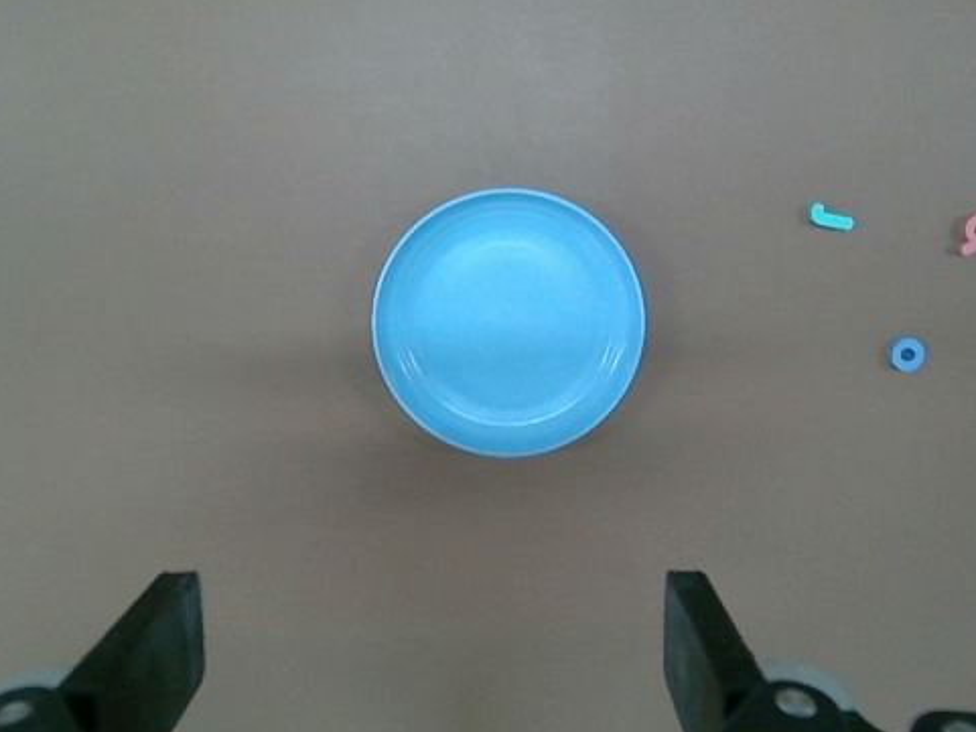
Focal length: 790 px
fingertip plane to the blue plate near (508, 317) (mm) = 424
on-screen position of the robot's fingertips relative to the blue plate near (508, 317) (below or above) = below
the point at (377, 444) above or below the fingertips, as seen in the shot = above
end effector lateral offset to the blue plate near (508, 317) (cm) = right by 2.7
